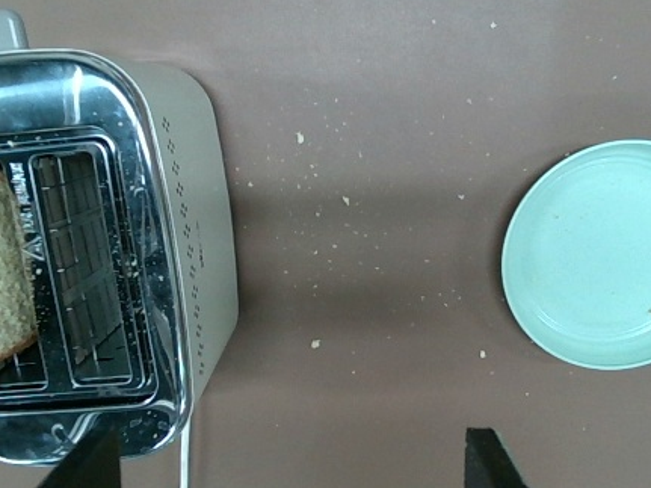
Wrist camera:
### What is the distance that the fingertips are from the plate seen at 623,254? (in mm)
About 429 millimetres.

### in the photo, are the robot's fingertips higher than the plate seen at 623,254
No.

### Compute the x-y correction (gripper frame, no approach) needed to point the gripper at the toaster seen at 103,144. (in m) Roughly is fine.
0.11 metres left, 0.09 metres up.

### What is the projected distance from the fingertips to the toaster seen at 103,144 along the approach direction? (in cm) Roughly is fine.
About 16 centimetres.

